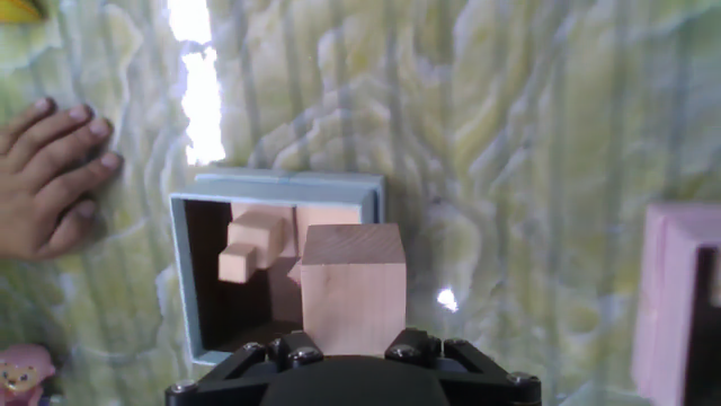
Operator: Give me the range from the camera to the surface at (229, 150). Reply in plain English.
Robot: In this image, the depth of the surface at (229, 150) is roughly 43.7 cm.
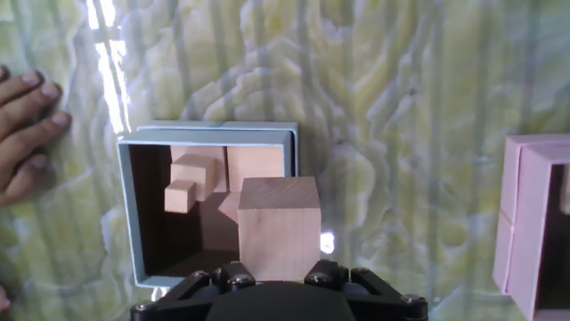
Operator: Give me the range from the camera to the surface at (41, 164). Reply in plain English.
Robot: In this image, the depth of the surface at (41, 164) is roughly 43.6 cm.
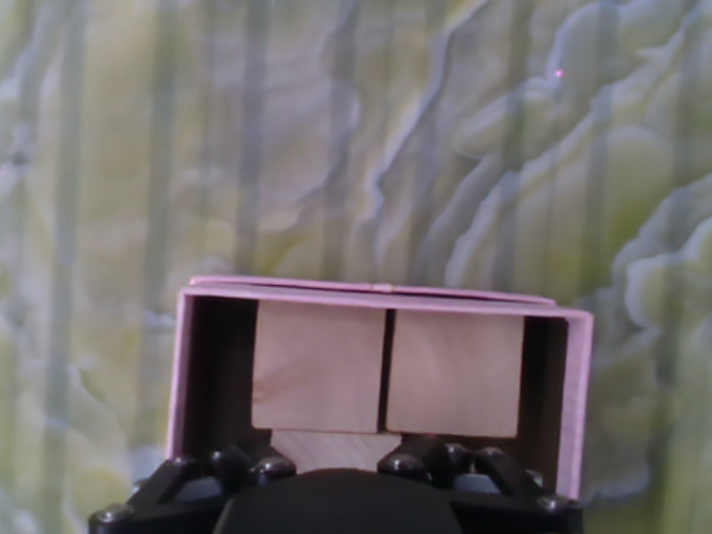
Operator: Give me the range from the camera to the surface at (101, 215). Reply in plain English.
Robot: In this image, the depth of the surface at (101, 215) is roughly 30.0 cm.
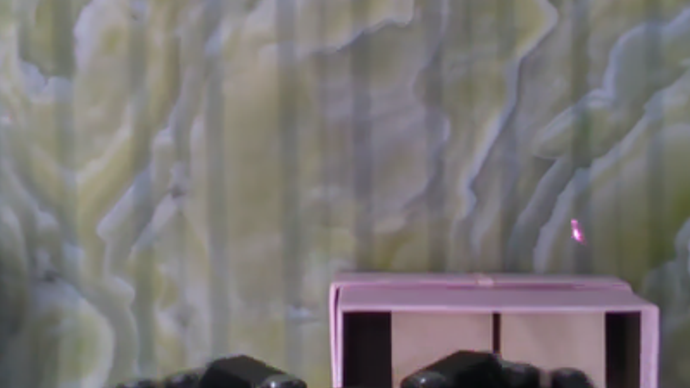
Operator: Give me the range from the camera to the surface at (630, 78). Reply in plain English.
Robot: In this image, the depth of the surface at (630, 78) is roughly 41.9 cm.
